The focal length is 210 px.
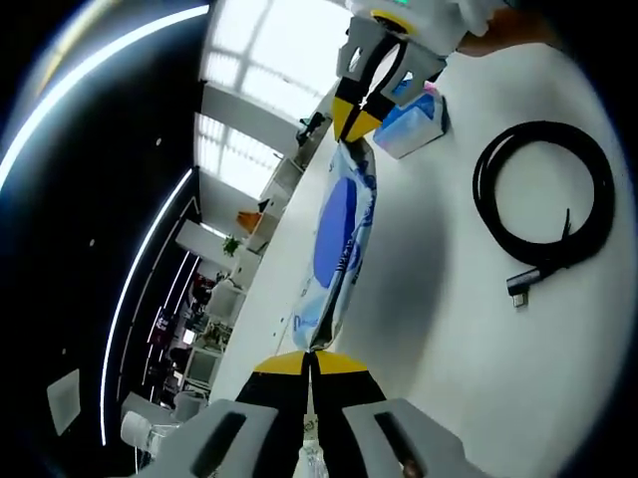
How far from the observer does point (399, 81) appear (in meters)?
0.12

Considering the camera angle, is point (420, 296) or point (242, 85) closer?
point (420, 296)

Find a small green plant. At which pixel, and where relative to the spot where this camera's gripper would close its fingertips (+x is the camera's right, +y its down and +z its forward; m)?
[230,242], offset (-1.513, -0.247, 3.481)

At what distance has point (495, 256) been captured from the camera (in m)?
0.10

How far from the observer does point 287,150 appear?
3.07 m

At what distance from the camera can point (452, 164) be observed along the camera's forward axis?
0.17 metres

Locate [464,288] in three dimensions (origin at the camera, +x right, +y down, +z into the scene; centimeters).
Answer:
(10.6, 2.5, 12.1)

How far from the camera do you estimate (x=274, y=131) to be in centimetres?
279.3

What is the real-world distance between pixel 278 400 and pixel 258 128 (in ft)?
11.51

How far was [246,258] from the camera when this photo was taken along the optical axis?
314.2 centimetres

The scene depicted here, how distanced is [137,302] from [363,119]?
526.5cm

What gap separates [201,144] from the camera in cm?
346.8

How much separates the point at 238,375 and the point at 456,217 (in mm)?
599

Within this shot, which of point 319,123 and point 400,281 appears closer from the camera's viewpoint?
point 400,281

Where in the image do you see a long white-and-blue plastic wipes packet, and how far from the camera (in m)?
(338, 239), 0.160 m

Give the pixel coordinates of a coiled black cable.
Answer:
[544,200]

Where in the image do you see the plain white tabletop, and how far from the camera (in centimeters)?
(449, 328), 11.8 centimeters

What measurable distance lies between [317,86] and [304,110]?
43.3cm

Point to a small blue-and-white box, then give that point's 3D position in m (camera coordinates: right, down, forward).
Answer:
[415, 123], at (0.132, -0.170, 0.215)

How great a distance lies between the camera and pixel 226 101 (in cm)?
240.5

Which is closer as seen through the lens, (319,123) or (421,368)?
(421,368)

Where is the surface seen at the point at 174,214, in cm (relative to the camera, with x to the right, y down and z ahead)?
(-333.9, -92.7, 418.9)
